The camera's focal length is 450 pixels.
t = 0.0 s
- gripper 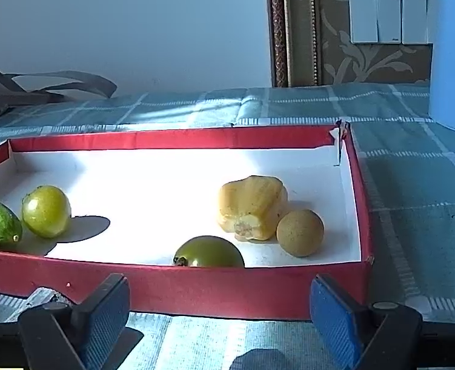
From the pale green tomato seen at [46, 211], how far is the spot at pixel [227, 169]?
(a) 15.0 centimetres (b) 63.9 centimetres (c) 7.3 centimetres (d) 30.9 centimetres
a
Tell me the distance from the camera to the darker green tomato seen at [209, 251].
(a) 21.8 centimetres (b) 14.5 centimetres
a
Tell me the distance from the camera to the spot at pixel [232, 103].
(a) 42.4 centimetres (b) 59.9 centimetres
b
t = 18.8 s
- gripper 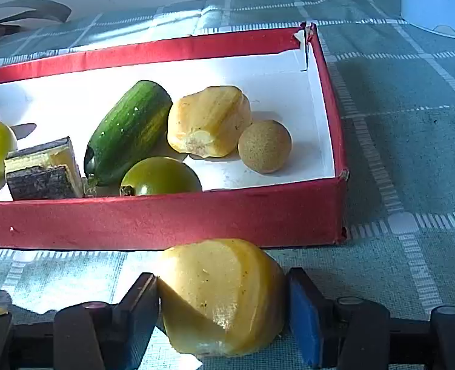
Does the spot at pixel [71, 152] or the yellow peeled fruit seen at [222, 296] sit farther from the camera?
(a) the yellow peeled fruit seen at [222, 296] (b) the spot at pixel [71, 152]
b
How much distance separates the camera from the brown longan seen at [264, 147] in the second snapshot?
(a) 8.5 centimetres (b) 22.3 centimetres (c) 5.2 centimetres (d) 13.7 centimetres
b
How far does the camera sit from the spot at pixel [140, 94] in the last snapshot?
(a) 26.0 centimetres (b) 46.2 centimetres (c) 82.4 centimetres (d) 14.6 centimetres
a
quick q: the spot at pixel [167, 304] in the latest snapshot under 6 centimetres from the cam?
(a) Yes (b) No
b
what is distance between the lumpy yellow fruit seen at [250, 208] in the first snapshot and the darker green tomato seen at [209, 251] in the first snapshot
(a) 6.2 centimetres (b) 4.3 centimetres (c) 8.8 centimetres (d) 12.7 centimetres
a
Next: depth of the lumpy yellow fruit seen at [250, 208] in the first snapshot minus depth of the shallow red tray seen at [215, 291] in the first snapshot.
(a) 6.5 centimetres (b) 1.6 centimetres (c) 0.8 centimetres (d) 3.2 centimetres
a
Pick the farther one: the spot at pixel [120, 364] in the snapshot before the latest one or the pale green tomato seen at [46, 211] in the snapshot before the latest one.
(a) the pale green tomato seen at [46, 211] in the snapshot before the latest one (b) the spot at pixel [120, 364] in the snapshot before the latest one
a
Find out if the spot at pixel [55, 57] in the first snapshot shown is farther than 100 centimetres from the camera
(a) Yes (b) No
b
